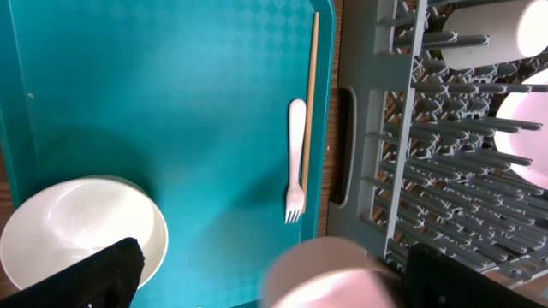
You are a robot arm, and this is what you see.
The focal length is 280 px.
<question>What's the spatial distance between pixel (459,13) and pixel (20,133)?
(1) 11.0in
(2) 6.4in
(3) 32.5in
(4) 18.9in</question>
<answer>(4) 18.9in</answer>
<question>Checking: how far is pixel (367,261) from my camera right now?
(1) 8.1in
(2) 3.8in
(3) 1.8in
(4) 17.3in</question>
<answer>(1) 8.1in</answer>
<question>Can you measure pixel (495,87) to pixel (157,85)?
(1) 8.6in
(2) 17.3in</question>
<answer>(2) 17.3in</answer>
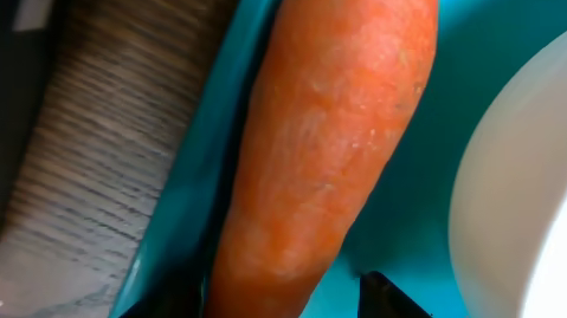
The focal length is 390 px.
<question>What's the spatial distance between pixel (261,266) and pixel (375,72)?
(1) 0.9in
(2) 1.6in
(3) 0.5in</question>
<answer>(2) 1.6in</answer>
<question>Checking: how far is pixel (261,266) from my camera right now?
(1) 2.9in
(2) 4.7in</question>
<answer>(1) 2.9in</answer>
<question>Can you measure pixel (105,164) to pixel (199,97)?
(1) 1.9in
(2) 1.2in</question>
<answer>(2) 1.2in</answer>
